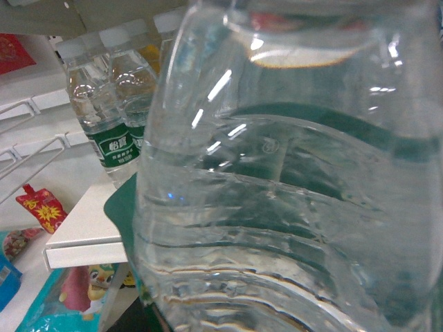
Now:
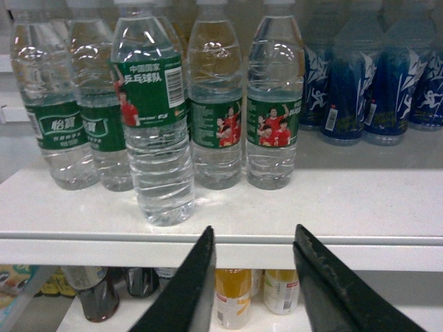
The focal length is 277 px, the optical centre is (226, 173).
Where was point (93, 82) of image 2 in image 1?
[135, 103]
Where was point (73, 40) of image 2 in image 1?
[113, 71]
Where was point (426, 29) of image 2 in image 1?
out of view
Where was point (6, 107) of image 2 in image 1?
[69, 133]
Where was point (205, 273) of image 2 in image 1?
on the gripper
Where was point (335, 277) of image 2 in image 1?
on the gripper
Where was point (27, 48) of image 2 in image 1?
[79, 86]
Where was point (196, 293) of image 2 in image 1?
on the gripper
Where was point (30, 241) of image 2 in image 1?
[111, 244]
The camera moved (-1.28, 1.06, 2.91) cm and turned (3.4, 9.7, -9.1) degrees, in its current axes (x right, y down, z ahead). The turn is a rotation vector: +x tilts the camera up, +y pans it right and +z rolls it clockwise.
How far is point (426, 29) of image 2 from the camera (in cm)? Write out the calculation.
Match in image 1: out of view, so can't triangulate
Estimated depth ≈ 38.3 cm
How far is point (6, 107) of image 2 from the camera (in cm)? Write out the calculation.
Match in image 1: (69, 133)
Lens distortion: small
Corrected for the turn = (69, 133) rotated by (-3.4, -9.7, 9.1) degrees = (10, 115)
Shift in y = 115 - 107 = 8 px, too small to triangulate
Estimated depth ≈ 55.9 cm
